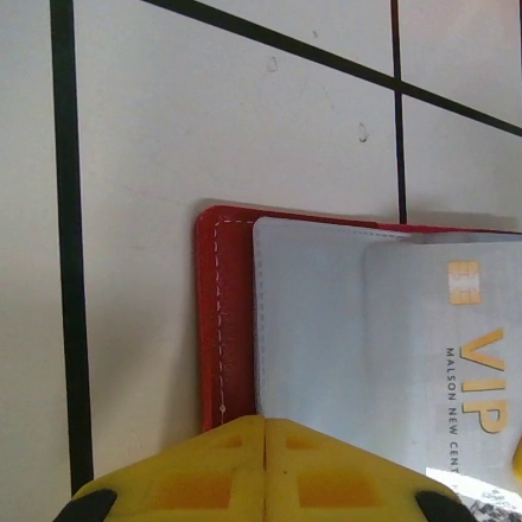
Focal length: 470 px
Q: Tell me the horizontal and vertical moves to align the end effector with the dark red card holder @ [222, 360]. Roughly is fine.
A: 8 millimetres to the left / 14 millimetres up.
